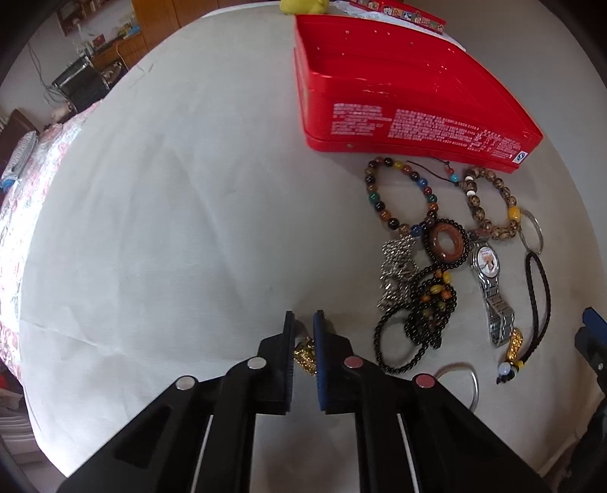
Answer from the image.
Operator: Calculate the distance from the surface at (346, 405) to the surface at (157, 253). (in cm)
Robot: About 14.5cm.
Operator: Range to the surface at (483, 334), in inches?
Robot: About 4.8in.
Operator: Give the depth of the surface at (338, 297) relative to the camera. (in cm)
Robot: About 13.0cm.
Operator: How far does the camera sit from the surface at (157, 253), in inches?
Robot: About 5.4in.
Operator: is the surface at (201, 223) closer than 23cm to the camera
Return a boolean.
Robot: True
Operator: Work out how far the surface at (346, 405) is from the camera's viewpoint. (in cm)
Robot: About 6.3cm.
